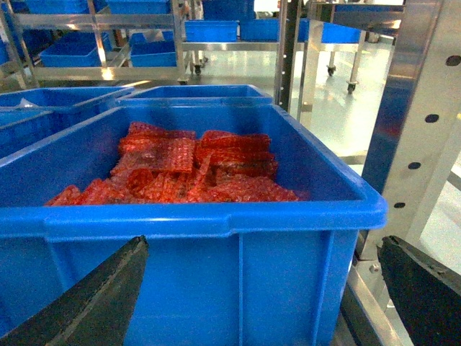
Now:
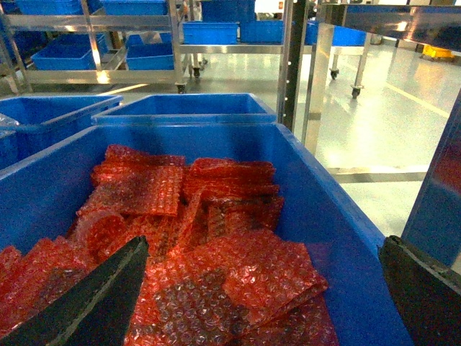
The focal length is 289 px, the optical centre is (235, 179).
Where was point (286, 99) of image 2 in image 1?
[282, 88]
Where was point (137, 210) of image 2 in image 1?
[161, 168]
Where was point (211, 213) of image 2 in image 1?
[218, 173]
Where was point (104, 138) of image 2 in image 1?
[127, 117]
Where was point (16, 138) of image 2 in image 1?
[53, 117]
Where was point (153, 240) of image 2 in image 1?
[174, 188]
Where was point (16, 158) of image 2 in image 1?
[53, 133]
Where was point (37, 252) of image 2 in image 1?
[93, 188]
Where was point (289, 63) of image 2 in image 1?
[285, 56]
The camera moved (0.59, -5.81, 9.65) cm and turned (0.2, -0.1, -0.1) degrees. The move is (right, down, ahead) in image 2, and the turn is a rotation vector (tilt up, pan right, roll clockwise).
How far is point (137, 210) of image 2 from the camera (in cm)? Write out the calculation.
Match in image 1: (161, 168)
Lens distortion: small
With the camera's turn undone = (161, 168) rotated by (-0.2, 0.1, 0.1) degrees = (162, 169)
Parallax in y = 169 - 210 = -41 px
Pixels from centre = 169 - 179 = -10 px
Depth = (focal length × move down - pixels from centre × move ahead) / parallax = (289 × (-5.81) - (-10) × 9.65) / (-41) = (-1679.09 - (-96.5)) / (-41) = -1582.59 / (-41) = 38.6 cm
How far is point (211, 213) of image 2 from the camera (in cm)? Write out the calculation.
Match in image 1: (218, 173)
Lens distortion: small
With the camera's turn undone = (218, 173) rotated by (-0.2, 0.1, 0.1) degrees = (219, 174)
Parallax in y = 174 - 213 = -39 px
Pixels from centre = 174 - 179 = -5 px
Depth = (focal length × move down - pixels from centre × move ahead) / parallax = (289 × (-5.81) - (-5) × 9.65) / (-39) = (-1679.09 - (-48.25)) / (-39) = -1630.84 / (-39) = 41.8 cm
